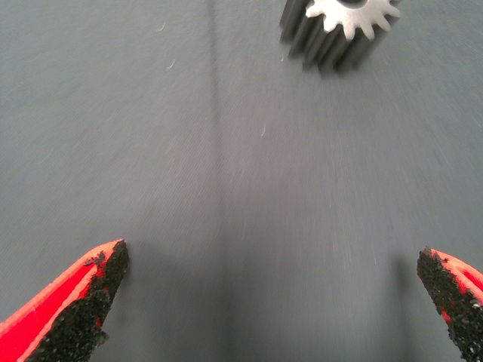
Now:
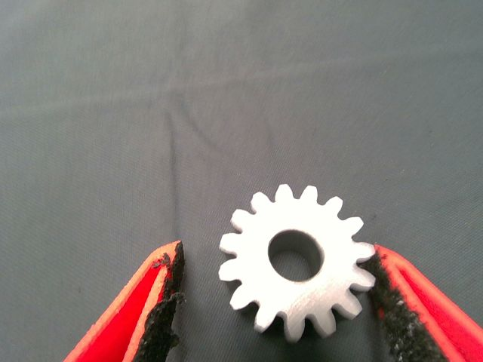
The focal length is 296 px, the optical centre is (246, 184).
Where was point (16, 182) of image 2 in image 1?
out of view
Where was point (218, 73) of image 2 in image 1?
out of view
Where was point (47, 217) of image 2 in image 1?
out of view
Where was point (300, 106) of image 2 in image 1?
out of view
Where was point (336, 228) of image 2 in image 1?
out of view
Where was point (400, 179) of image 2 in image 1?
out of view
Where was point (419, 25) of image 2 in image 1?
out of view
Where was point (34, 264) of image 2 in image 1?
out of view
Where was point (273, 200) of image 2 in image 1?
out of view
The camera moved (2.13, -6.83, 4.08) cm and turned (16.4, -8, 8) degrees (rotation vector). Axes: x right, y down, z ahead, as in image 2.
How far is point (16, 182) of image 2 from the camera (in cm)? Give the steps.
In image 1: out of view, so can't triangulate
Estimated depth ≈ 12.7 cm
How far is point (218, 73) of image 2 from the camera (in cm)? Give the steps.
In image 1: out of view, so can't triangulate
Estimated depth ≈ 15.0 cm
